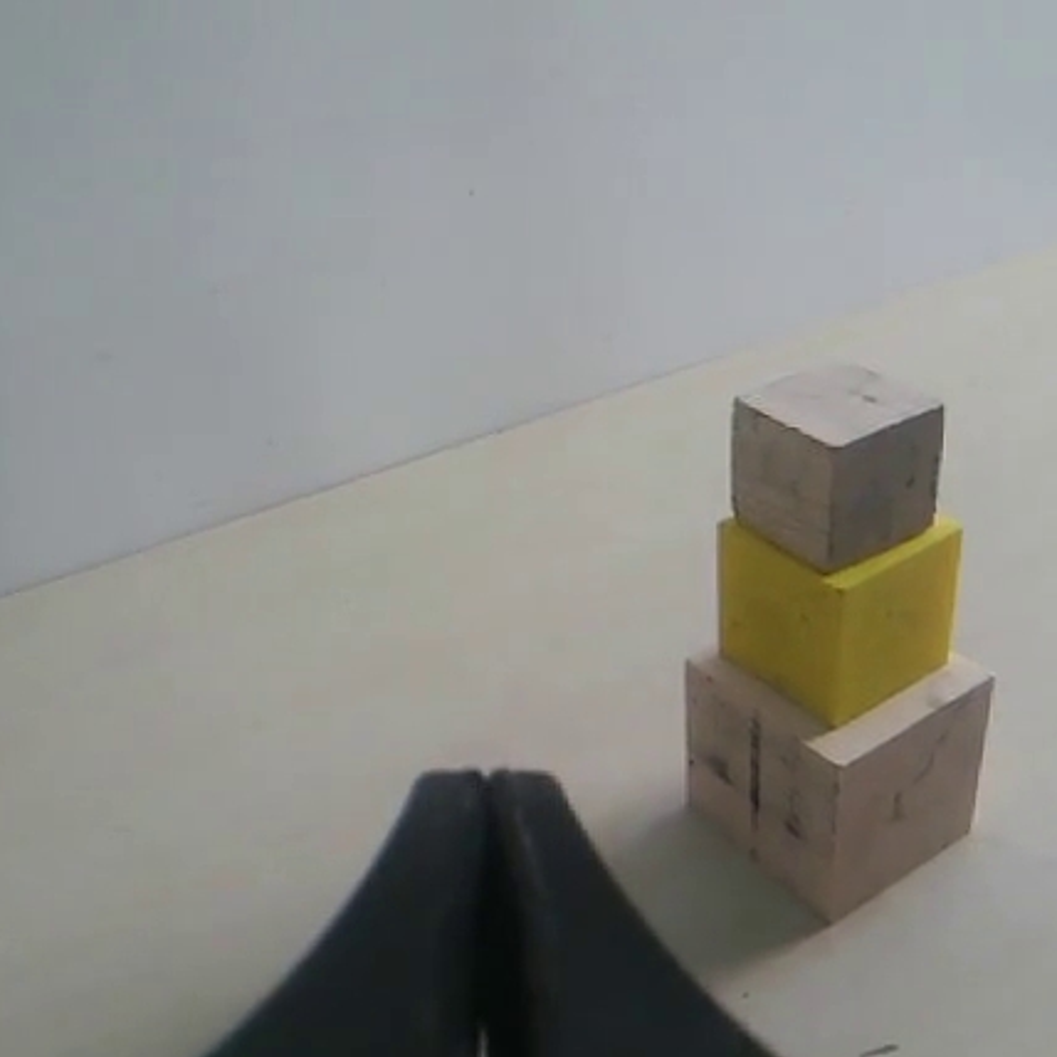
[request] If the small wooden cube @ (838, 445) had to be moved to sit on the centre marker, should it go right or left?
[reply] left
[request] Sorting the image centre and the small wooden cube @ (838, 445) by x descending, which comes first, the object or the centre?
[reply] the object
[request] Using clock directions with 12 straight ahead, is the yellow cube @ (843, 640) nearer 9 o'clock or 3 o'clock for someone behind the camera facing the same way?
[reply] 3 o'clock
